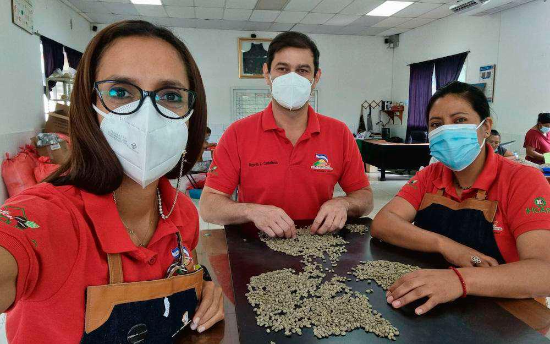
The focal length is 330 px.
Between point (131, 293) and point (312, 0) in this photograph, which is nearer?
point (131, 293)

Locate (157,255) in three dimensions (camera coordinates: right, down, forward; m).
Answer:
(-0.33, 0.24, 0.94)

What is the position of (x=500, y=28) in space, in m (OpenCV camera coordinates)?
(4.25, -2.70, 6.28)

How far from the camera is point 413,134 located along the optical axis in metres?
8.36

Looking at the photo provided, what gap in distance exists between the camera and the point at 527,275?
1.03 meters

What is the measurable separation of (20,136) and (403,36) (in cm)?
894

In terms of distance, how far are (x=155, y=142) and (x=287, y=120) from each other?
118 centimetres

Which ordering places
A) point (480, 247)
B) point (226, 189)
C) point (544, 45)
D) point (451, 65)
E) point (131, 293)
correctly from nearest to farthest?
point (131, 293), point (480, 247), point (226, 189), point (544, 45), point (451, 65)

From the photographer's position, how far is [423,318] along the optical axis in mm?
867

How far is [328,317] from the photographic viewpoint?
2.80 feet

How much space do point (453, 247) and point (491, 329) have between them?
0.45 meters

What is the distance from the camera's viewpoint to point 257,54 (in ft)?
29.0

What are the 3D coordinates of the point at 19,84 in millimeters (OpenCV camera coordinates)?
(-3535, -1210, 4609)

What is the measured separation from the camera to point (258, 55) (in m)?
8.84

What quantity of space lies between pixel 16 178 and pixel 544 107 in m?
7.91

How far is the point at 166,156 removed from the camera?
1.01 meters

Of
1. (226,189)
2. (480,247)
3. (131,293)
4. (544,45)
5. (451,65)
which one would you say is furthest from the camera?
(451,65)

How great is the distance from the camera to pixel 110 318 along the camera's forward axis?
75 cm

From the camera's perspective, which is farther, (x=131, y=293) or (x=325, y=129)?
(x=325, y=129)

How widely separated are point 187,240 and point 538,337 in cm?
98

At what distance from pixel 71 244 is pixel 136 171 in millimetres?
268

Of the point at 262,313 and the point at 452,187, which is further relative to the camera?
the point at 452,187

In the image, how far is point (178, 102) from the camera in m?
1.00
